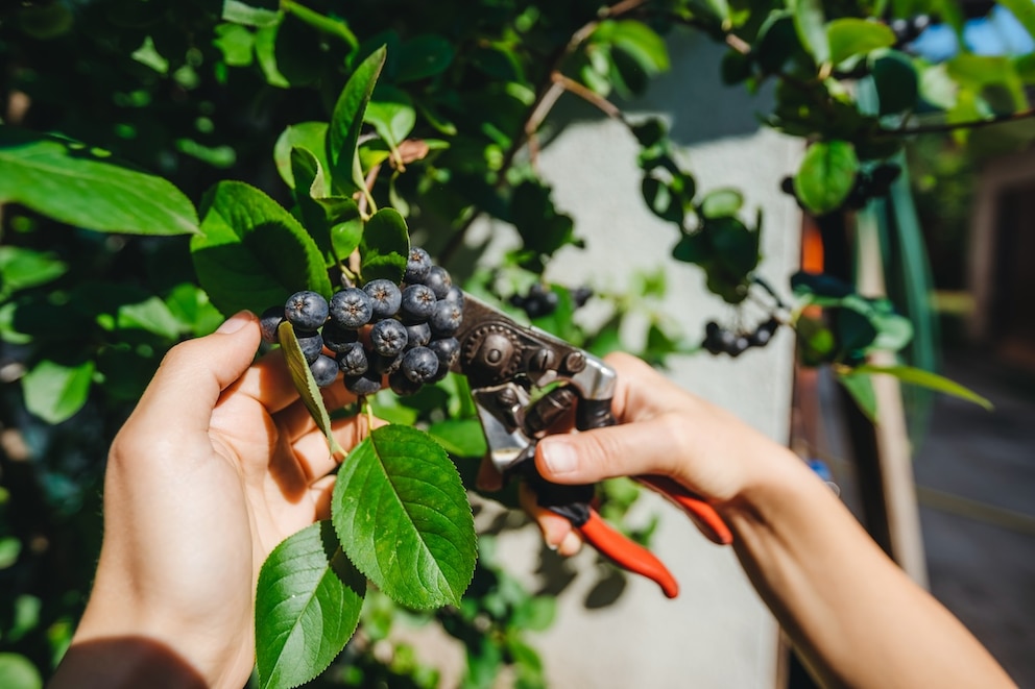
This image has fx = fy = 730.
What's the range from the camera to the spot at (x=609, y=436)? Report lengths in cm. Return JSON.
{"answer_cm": 34.5}
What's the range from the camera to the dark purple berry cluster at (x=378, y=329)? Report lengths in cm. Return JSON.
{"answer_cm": 26.0}
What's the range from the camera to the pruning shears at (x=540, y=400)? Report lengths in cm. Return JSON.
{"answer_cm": 34.4}
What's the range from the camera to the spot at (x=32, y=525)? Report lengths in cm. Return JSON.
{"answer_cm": 51.1}
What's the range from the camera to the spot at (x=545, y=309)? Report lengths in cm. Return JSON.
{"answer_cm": 43.6}
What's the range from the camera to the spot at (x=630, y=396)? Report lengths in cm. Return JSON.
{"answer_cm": 39.8}
